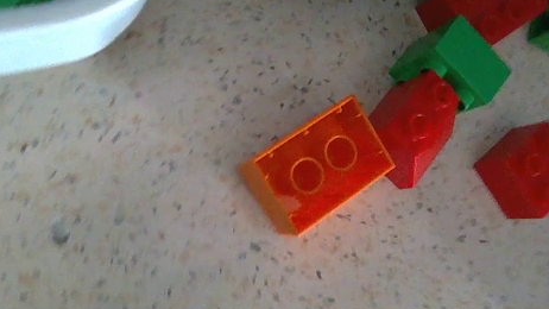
the orange brick span across (millimetres): 30
the orange brick long side (millimetres): 50
